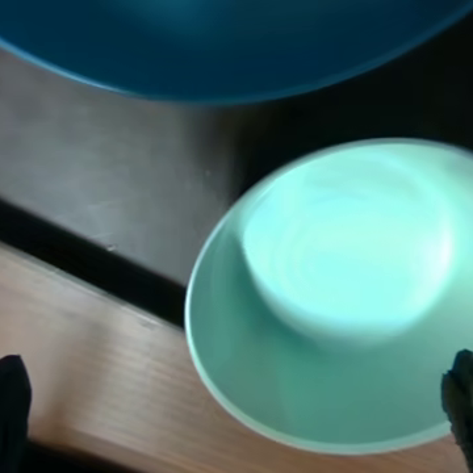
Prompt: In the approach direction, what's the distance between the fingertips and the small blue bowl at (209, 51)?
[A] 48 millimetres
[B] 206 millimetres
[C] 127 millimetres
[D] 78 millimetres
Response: [D]

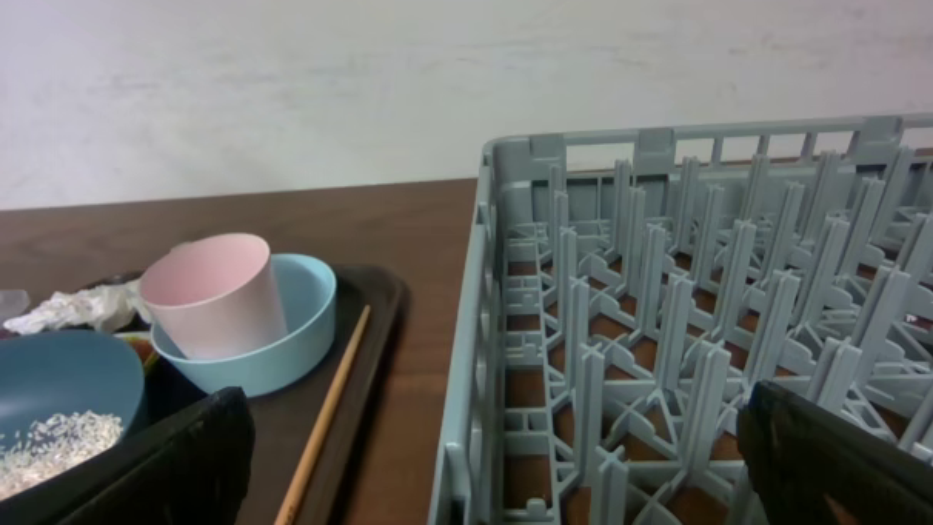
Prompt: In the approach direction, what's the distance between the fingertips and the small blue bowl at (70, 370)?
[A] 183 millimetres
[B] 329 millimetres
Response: [A]

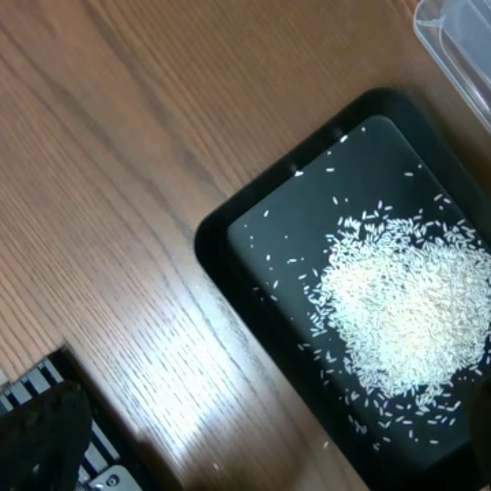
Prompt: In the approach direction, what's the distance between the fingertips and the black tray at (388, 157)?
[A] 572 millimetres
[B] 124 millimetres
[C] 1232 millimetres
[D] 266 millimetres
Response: [D]

